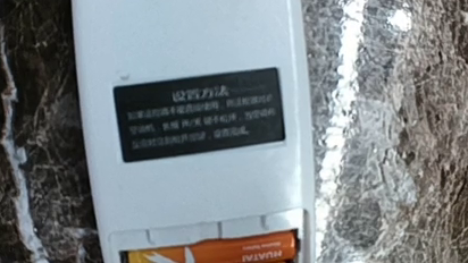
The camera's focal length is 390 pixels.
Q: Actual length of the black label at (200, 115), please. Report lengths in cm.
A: 3.6
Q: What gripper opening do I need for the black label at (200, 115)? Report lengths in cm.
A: 1.6
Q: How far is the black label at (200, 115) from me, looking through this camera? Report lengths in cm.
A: 8.6
